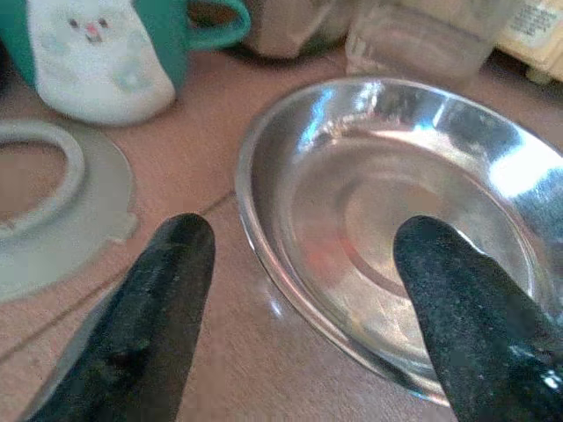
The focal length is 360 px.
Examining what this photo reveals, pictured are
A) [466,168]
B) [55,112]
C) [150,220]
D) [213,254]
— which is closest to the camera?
[213,254]

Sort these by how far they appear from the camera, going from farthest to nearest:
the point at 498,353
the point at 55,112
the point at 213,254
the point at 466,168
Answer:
the point at 466,168, the point at 55,112, the point at 213,254, the point at 498,353

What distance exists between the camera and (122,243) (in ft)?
0.483

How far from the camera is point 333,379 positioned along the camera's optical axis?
0.126 meters

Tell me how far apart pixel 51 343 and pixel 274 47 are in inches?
7.43

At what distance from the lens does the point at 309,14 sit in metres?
0.205

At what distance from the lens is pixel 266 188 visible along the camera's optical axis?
0.555ft

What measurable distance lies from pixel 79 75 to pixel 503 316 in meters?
0.166

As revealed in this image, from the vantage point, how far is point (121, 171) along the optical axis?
0.164 meters

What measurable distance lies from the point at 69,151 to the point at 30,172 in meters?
0.020

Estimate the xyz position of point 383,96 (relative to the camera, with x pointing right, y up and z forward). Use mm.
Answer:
(56, 66, 204)

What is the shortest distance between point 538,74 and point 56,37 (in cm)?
31.0

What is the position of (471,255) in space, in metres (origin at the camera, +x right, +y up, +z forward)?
(0.040, -0.010, 0.077)

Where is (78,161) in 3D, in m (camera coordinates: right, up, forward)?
(-0.093, 0.022, 0.159)

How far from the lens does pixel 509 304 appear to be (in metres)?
0.063

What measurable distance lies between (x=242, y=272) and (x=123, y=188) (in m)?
0.066

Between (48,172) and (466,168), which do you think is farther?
(466,168)

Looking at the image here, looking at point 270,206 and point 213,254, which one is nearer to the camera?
point 213,254

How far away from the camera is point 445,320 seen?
73 mm

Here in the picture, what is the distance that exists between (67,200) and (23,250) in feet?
0.086

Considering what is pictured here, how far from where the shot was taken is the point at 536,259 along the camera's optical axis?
0.580 ft

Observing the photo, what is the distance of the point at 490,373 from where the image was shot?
6.1 centimetres

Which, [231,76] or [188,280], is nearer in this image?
[188,280]
